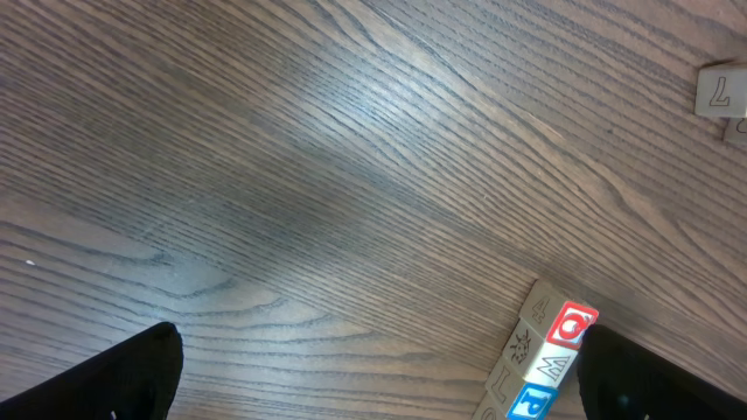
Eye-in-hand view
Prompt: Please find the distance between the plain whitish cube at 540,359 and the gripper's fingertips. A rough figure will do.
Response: 192 millimetres.

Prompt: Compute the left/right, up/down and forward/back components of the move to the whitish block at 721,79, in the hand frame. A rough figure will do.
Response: Right: 211 millimetres, up: 43 millimetres, forward: 170 millimetres.

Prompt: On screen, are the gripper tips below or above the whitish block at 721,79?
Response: Below.

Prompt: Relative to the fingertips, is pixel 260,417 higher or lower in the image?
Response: Lower.

